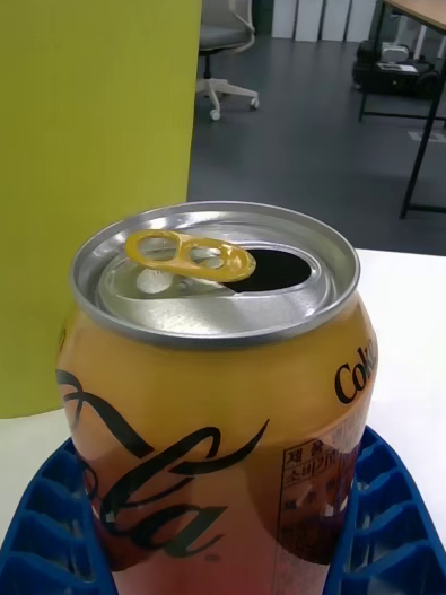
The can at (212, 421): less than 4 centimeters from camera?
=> no
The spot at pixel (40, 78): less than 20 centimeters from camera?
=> yes
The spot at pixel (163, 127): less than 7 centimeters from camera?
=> no
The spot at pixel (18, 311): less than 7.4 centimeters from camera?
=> no
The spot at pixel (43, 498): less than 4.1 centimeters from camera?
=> no
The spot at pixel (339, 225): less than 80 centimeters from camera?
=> no
